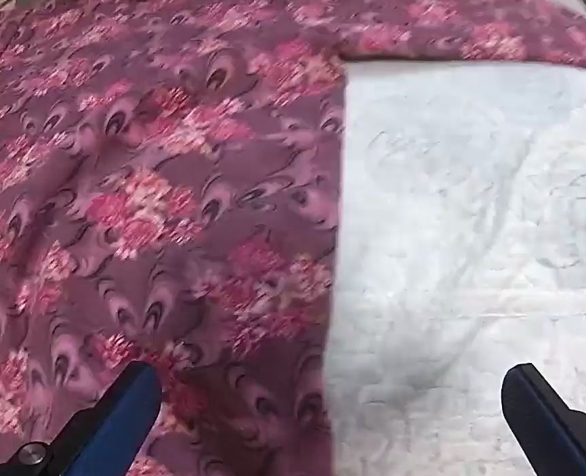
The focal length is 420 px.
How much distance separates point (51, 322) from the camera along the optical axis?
191 millimetres

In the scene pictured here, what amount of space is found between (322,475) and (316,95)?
0.783ft

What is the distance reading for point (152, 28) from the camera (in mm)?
349

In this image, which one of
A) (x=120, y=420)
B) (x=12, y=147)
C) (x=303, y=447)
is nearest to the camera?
(x=120, y=420)

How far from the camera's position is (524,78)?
0.296 meters

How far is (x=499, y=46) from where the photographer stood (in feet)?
0.999

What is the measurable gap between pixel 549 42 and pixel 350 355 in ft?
1.129

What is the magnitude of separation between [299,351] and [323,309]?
0.076 ft

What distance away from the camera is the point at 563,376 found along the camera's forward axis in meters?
0.179

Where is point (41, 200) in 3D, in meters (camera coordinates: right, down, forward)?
(-0.160, -0.024, 0.230)

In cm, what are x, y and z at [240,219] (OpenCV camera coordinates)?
(-2.9, -1.0, 22.7)

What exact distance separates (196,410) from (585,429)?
18.0 centimetres

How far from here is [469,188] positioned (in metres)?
0.238

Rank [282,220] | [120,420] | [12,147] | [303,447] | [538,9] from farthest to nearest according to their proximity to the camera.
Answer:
1. [538,9]
2. [12,147]
3. [282,220]
4. [303,447]
5. [120,420]

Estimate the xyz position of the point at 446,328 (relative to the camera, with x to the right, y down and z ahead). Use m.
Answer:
(0.078, 0.046, 0.199)

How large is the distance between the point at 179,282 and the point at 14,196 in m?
0.139

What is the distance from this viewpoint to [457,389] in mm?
188

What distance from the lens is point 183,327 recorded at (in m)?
0.205

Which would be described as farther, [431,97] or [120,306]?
[431,97]

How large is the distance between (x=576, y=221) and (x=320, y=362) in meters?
0.184

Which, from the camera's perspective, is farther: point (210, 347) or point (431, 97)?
point (431, 97)

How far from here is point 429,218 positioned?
9.05 inches
